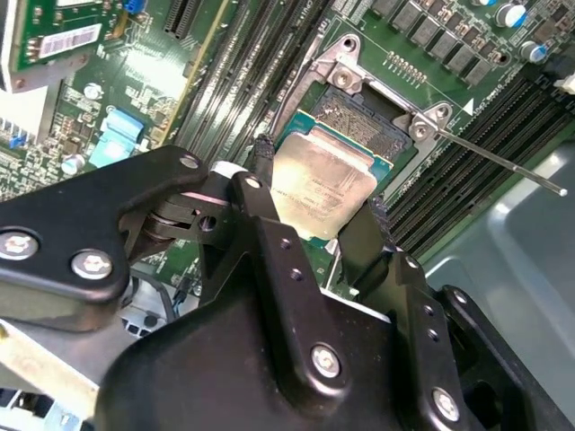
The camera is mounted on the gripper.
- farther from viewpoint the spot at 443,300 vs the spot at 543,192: The spot at 543,192
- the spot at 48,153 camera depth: 7.6 inches
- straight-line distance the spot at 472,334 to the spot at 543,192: 4.8 inches
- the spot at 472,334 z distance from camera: 4.0 inches
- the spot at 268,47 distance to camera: 6.2 inches
